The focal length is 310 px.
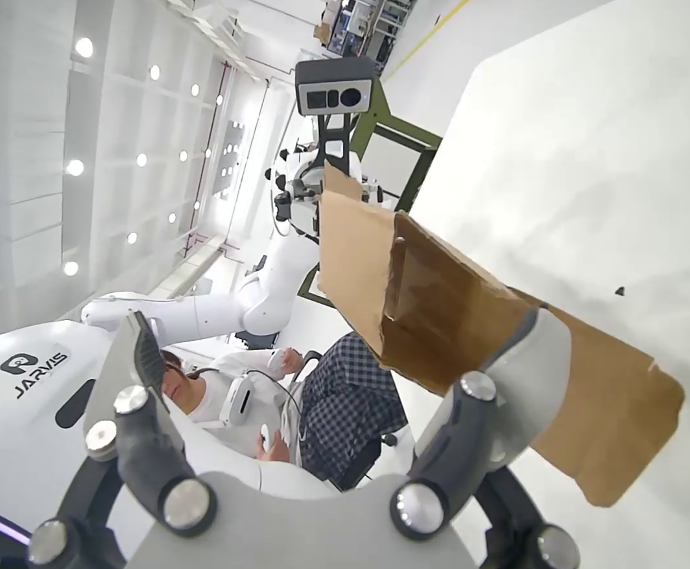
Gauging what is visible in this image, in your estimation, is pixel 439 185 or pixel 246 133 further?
pixel 246 133

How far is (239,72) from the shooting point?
5.59m

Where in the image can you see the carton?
[443,313]

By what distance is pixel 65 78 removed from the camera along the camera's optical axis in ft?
10.49

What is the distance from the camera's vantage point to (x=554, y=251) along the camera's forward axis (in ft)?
1.04

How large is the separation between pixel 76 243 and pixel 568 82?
553.5 cm

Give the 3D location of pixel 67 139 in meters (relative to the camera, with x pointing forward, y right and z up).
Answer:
(3.547, -3.611, 1.919)

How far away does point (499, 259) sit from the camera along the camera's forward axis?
0.39 meters

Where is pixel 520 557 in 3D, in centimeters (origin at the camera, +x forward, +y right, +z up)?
(6.3, 3.9, -6.0)

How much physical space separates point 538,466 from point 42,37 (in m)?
5.20

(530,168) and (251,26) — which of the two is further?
(251,26)

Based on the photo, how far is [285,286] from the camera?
57.1 centimetres

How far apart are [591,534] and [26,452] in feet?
1.62

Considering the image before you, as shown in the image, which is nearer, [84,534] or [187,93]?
[84,534]

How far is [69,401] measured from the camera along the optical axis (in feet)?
1.00

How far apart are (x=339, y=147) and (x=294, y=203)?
0.10 meters

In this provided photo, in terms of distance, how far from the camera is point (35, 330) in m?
0.35

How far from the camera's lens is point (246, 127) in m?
5.84
